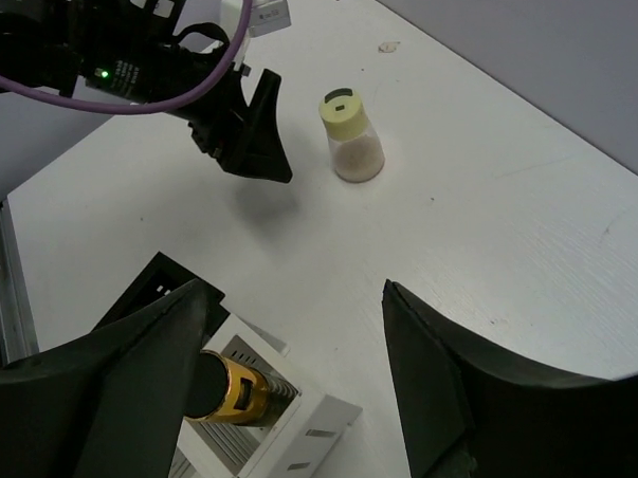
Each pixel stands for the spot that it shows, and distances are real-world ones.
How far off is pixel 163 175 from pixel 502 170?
473 millimetres

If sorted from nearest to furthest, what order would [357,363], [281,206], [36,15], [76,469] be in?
[76,469], [36,15], [357,363], [281,206]

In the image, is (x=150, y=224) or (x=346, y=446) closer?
(x=346, y=446)

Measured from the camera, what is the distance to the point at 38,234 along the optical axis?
658 mm

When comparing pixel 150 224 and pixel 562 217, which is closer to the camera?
pixel 562 217

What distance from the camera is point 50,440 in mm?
60

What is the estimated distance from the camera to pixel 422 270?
1.476 ft

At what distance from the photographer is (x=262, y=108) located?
0.371 metres

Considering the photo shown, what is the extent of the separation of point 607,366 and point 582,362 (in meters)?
0.019

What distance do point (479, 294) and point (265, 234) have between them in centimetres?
26.3

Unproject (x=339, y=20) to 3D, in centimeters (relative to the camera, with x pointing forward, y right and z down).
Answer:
(66.3, 3.2, -34.9)

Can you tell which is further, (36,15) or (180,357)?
(36,15)

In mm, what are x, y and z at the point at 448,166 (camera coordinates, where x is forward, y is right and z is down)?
(494, 153, -86)

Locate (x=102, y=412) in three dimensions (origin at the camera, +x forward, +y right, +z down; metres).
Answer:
(0.075, -0.040, 0.032)

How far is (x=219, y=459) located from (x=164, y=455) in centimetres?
21.8

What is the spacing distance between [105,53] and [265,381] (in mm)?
280

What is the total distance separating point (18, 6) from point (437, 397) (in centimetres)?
35.0

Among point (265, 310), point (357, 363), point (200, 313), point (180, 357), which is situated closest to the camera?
point (180, 357)

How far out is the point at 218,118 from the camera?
1.256ft

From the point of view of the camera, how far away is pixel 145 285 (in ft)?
1.267

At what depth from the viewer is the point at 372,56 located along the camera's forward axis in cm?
60.7

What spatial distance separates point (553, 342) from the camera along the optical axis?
38.4 cm

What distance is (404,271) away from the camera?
1.492 feet
